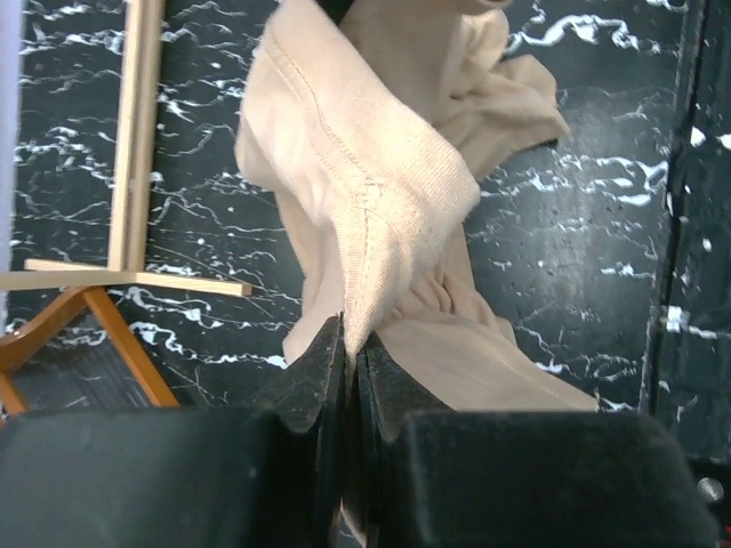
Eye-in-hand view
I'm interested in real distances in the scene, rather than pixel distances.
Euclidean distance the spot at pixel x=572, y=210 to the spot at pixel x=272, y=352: 0.325 m.
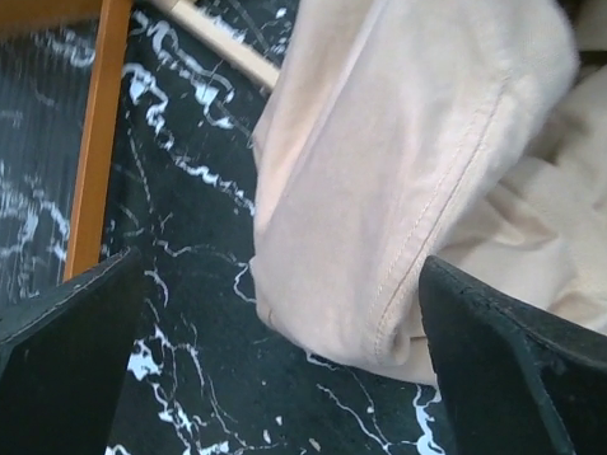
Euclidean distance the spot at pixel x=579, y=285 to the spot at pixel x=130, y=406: 0.268 m.
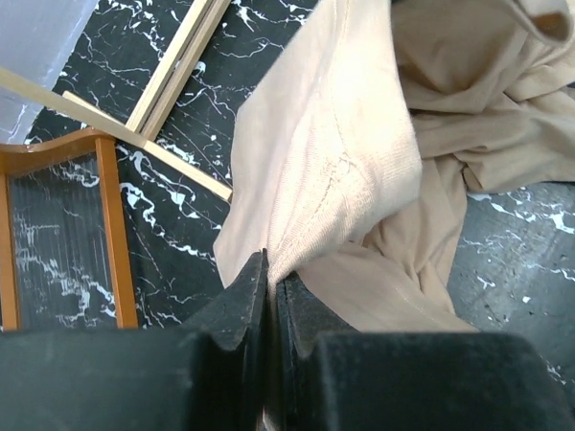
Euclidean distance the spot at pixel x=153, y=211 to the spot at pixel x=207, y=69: 0.178 m.
